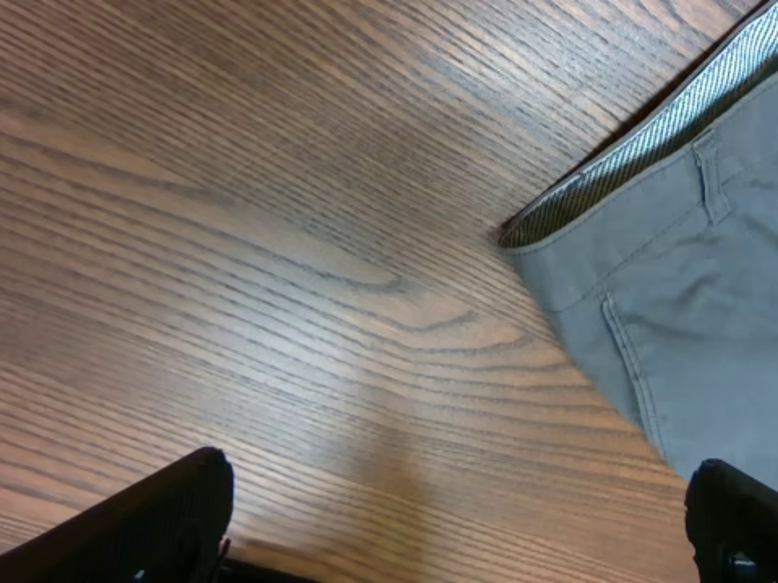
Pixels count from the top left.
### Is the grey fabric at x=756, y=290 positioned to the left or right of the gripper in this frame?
With the gripper as reference, the grey fabric at x=756, y=290 sits to the right.

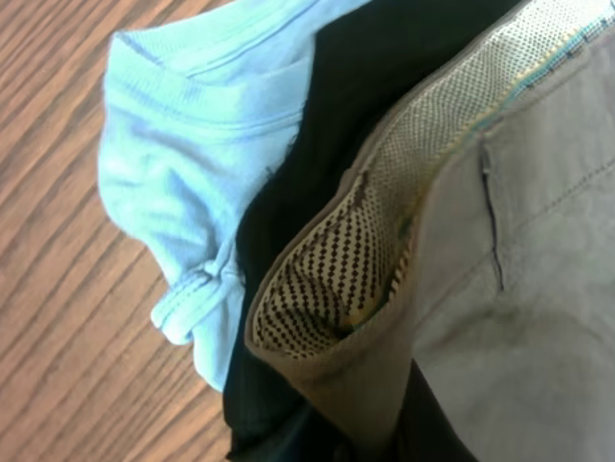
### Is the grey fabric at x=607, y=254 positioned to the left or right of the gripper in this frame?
With the gripper as reference, the grey fabric at x=607, y=254 sits to the right.

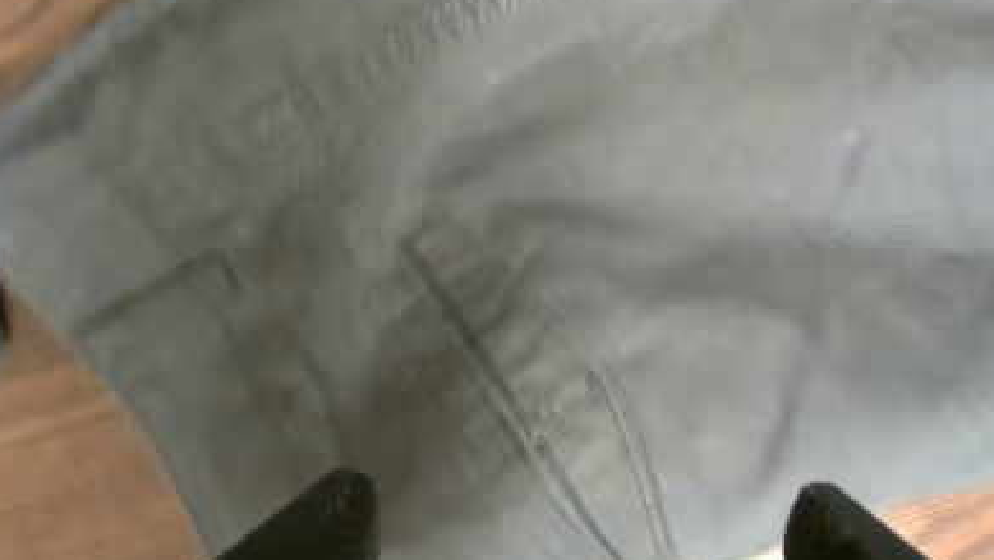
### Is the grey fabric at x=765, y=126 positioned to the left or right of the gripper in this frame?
With the gripper as reference, the grey fabric at x=765, y=126 sits to the right.

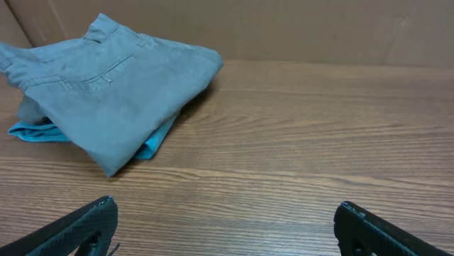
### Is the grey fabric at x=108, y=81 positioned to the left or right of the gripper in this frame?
With the gripper as reference, the grey fabric at x=108, y=81 sits to the left.

